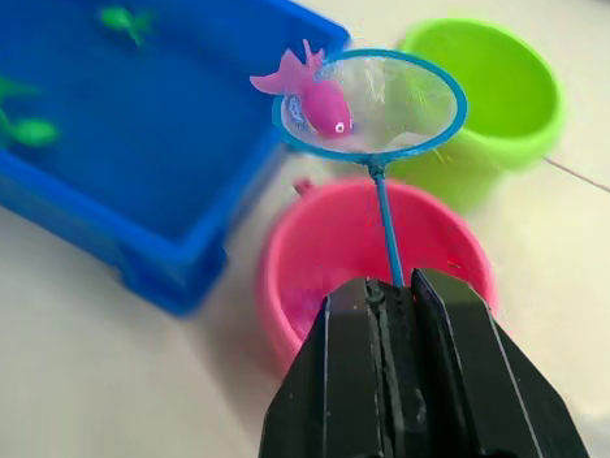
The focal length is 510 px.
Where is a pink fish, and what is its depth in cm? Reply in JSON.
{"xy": [325, 107], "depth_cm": 20.3}
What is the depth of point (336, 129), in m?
0.200
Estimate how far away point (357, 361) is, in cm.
6.4
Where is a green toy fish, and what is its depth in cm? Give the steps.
Pixel: (117, 18)
Edge pixels: (104, 8), (147, 31)
Size in pixels = √((147 - 104)² + (31 - 8)²) = 49 px
True size ≈ 3.2 cm
Depth = focal length × true size / size in pixels = 510 × 3.2 / 49 = 33.3 cm
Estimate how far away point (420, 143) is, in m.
0.194
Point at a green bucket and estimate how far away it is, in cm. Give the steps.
Pixel: (510, 70)
Edge pixels: (469, 209), (487, 24)
Size in pixels = √((487 - 469)² + (209 - 24)²) = 186 px
True size ≈ 12.5 cm
Depth = focal length × true size / size in pixels = 510 × 12.5 / 186 = 34.3 cm
